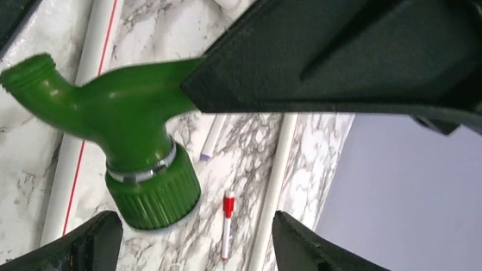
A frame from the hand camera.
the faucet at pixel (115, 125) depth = 12 cm
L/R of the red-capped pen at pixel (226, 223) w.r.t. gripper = Right
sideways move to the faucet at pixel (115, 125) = Left: 3 cm
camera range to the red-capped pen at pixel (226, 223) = 53 cm
